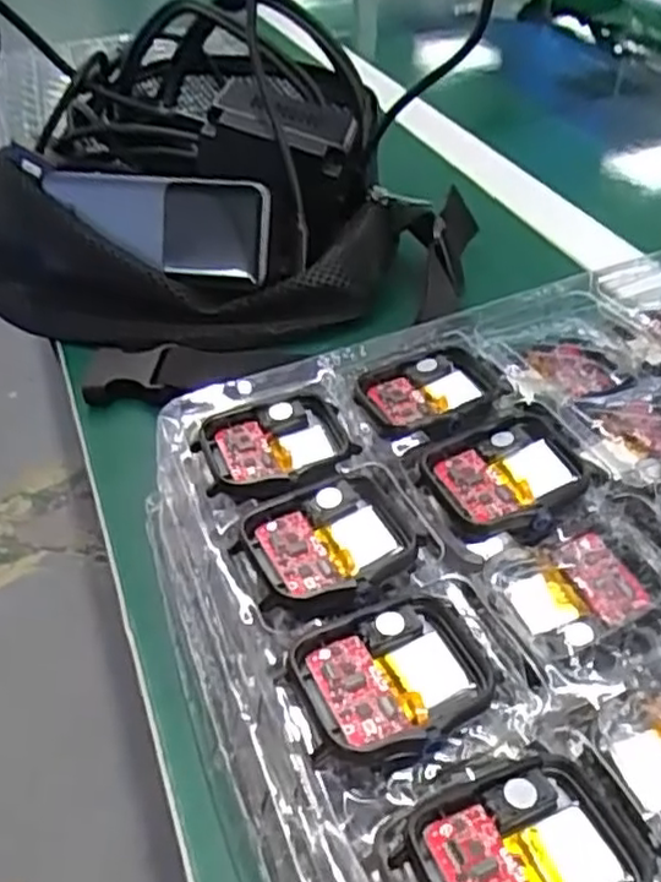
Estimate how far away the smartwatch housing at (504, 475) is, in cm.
23.5
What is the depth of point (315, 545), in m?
0.215
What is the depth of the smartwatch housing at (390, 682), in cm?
18.8
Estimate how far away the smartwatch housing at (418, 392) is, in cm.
26.7
